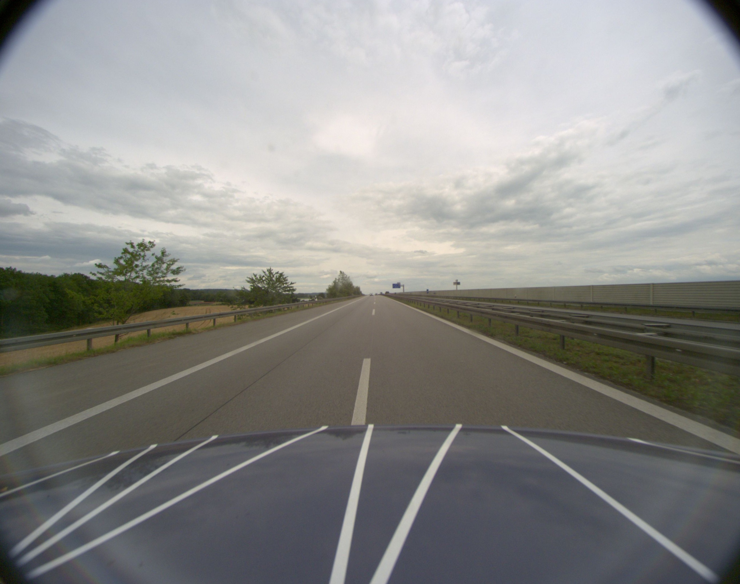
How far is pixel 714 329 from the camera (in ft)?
36.6

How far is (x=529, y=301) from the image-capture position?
3151 centimetres

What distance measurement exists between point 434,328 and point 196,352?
28.2 ft

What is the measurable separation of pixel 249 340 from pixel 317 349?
12.2 feet

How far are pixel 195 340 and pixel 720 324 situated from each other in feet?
81.2

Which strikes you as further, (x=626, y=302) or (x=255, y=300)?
(x=255, y=300)

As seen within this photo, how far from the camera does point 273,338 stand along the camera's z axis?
33.2 ft

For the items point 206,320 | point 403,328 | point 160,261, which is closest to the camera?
point 403,328

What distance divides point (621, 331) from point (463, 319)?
304 inches

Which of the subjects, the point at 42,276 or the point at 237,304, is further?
the point at 42,276

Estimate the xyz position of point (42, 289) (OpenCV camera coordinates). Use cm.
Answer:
(-8178, -148, 6457)

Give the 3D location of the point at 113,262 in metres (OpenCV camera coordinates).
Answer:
(-12.53, -1.56, 12.63)

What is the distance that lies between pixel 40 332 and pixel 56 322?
9011 mm

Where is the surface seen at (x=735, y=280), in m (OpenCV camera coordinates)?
(20.87, -0.81, 14.88)

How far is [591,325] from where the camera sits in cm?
668

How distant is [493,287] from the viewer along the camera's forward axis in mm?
43427

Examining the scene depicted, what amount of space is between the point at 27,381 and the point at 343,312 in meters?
17.6

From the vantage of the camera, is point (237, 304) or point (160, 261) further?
point (237, 304)

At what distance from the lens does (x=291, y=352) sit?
24.9ft

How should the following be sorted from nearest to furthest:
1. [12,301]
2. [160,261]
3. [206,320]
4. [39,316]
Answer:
1. [206,320]
2. [160,261]
3. [12,301]
4. [39,316]

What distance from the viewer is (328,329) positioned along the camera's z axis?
39.6ft

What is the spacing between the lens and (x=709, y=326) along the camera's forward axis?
11963 mm

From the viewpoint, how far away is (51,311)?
72003 millimetres
